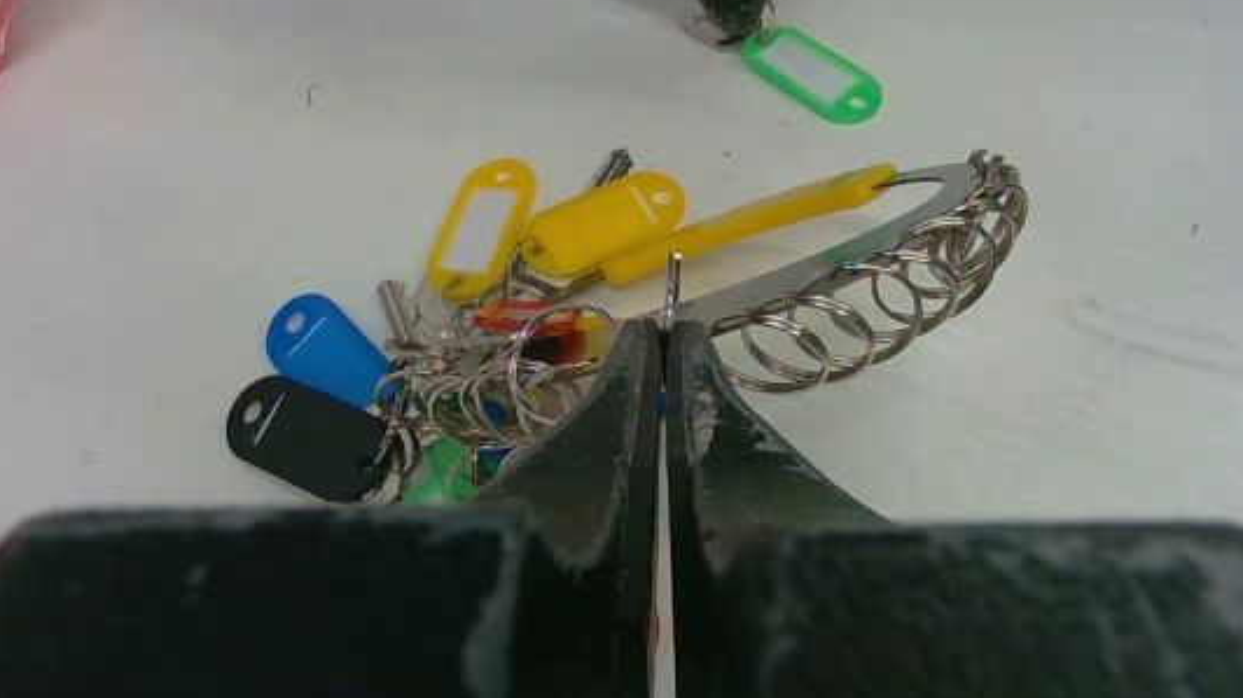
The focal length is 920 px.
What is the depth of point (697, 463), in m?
0.088
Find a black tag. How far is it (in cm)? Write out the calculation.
Position in the image: (309, 440)
Edges: (290, 483), (327, 397)
Size in pixels = sqrt((327 - 290)**2 + (483 - 397)**2) = 94 px
Actual size ~ 2.1 cm
Depth = focal length * actual size / size in pixels = 920 * 2.1 / 94 = 20.6 cm
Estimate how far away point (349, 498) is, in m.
0.208
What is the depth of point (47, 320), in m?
0.250
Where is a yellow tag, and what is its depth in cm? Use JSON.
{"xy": [487, 218], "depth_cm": 26.0}
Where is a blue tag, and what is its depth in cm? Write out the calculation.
Position in the image: (321, 351)
Edges: (301, 381), (355, 327)
Size in pixels = sqrt((355 - 301)**2 + (381 - 327)**2) = 76 px
Actual size ~ 1.9 cm
Depth = focal length * actual size / size in pixels = 920 * 1.9 / 76 = 23.0 cm
